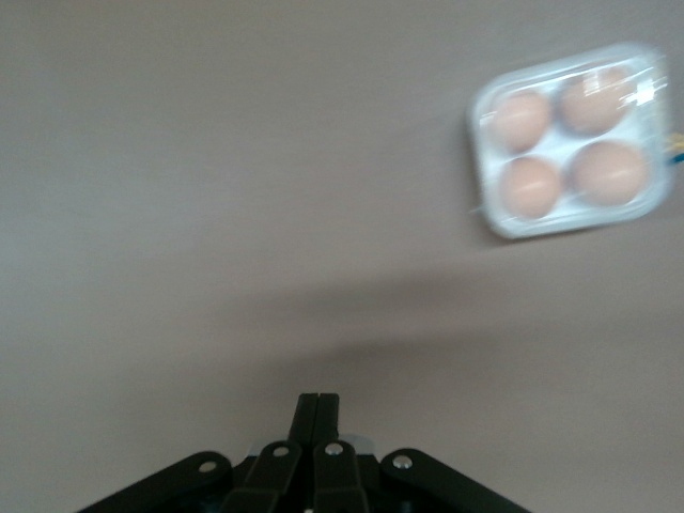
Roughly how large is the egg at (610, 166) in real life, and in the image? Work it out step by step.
Physical span ≈ 3.8 cm
Edge pixels: (610, 141), (610, 205)
Span in pixels = 205 - 141 = 64 px
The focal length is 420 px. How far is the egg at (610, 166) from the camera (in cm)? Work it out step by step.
Distance = focal length · physical span / span in pixels = 420 · 3.8 / 64 = 24.9 cm
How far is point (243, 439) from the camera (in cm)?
39.4
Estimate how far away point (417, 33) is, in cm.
29.5
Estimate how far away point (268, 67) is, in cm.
32.9
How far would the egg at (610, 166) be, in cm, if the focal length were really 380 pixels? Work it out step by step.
Distance = focal length · physical span / span in pixels = 380 · 3.8 / 64 = 22.6 cm
